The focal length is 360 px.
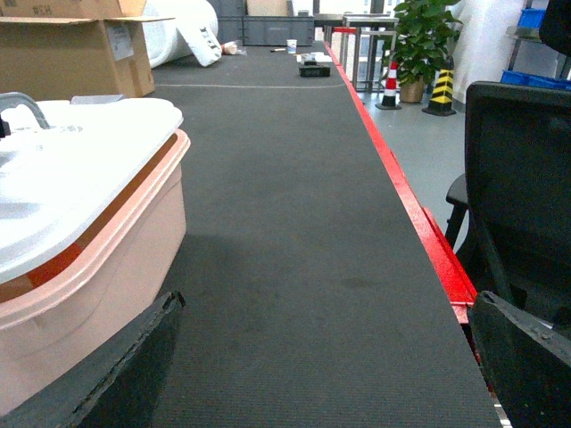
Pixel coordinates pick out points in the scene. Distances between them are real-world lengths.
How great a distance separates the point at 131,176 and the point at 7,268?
5.35 inches

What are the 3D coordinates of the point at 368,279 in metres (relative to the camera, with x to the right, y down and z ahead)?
(0.093, 0.071, 0.438)

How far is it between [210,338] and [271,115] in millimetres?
847

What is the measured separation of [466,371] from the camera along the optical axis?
1.081 feet

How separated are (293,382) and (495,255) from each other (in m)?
0.682

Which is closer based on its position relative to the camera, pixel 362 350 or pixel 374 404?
pixel 374 404

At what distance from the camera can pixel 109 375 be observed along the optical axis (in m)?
0.071

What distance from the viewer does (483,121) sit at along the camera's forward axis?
27.34 inches

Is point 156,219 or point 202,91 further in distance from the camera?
point 202,91

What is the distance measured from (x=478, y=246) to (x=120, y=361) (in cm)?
93.6

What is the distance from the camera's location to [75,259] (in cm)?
23.2

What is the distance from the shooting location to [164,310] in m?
0.093

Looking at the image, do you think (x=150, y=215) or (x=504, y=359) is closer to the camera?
(x=504, y=359)

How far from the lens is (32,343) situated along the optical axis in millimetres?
216

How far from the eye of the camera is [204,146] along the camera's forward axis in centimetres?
85.5

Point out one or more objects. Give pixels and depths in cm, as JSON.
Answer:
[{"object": "dark belt", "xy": [294, 223], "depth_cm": 55.4}]

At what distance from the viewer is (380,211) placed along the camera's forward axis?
1.926 feet

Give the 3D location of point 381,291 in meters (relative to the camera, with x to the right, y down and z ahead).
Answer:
(0.105, 0.082, 0.420)
